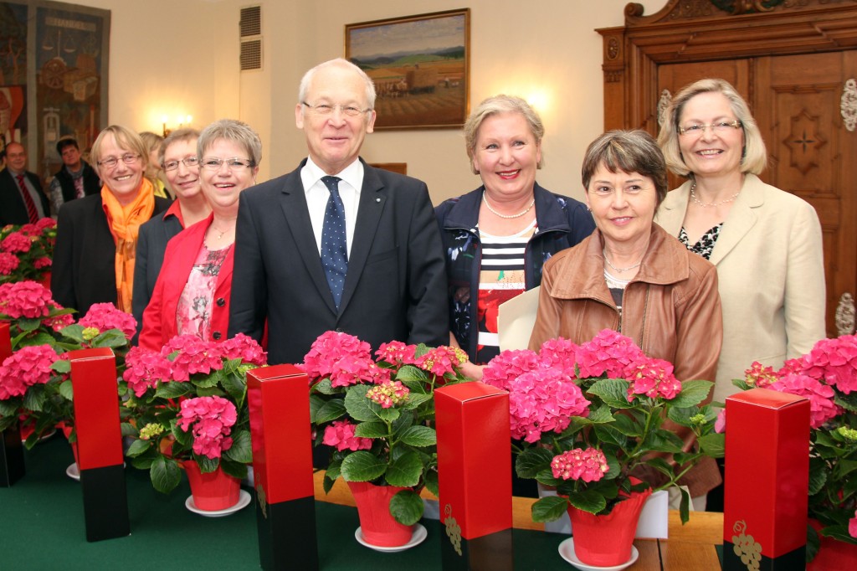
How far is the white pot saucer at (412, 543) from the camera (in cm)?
159.6
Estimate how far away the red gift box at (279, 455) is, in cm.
144.8
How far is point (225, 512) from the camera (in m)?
1.771
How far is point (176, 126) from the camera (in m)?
9.953
